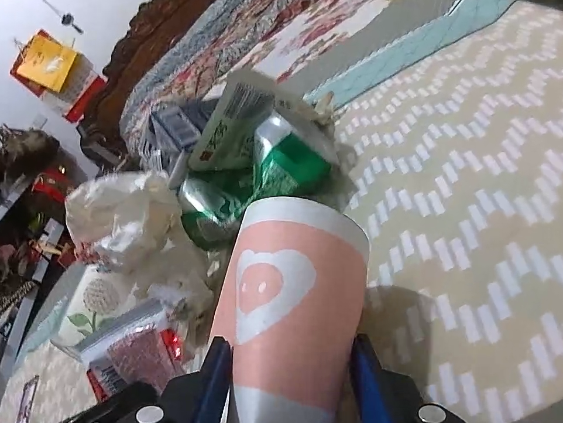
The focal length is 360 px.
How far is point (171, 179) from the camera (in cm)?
24.1
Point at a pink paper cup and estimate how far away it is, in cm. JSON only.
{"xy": [289, 285], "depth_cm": 10.8}
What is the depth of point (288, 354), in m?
0.099
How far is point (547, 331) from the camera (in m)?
0.099
